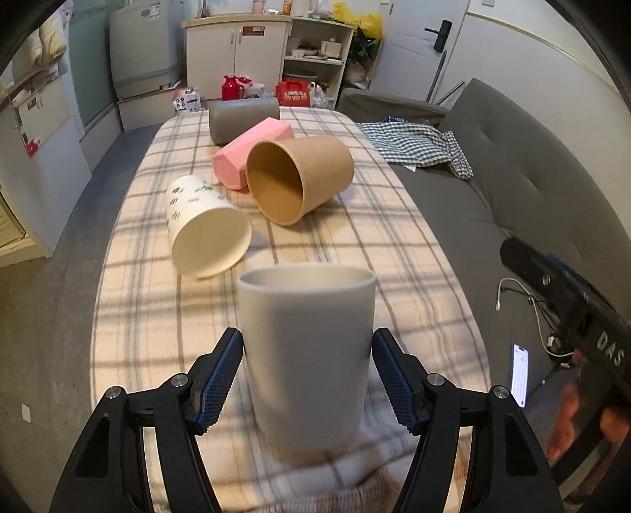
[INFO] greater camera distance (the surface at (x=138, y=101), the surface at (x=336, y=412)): surface at (x=138, y=101)
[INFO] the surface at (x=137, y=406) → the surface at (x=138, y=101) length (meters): 1.979
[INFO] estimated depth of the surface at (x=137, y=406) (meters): 0.060
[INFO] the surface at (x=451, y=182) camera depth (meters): 0.769
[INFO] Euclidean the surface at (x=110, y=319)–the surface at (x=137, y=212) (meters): 0.132
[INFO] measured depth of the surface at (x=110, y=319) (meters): 0.164
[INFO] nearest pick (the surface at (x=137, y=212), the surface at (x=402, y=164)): surface at (x=137, y=212)
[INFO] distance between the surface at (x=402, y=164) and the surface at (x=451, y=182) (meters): 0.223
